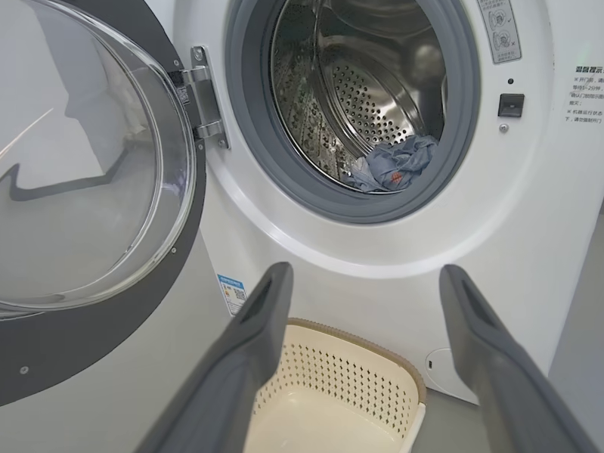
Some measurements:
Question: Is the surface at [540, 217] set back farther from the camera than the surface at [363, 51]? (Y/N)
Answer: N

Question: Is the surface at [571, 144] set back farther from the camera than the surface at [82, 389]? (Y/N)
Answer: N

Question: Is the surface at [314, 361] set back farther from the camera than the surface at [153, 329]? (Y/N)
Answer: N

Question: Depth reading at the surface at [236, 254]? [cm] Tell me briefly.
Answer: Looking through the camera, the surface at [236, 254] is about 65.0cm away.

